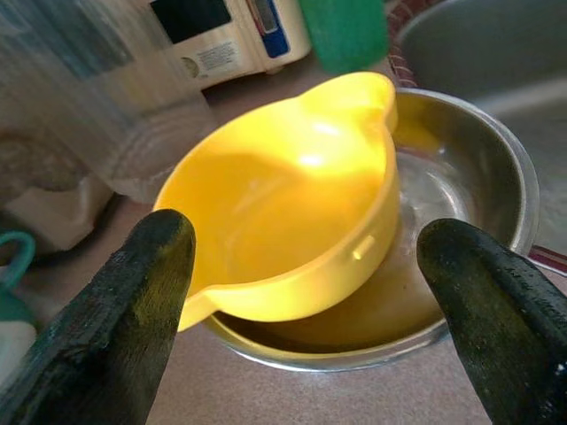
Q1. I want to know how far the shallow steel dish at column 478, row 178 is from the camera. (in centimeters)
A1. Estimated at 16.6 centimeters.

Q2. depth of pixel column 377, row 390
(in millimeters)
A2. Around 136 millimeters.

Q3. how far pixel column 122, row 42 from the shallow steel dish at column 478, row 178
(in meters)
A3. I get 0.203 meters.

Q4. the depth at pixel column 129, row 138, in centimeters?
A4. It's 22.2 centimeters away.

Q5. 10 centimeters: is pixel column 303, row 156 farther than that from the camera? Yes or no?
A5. Yes.

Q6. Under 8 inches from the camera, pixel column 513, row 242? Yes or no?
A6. Yes.

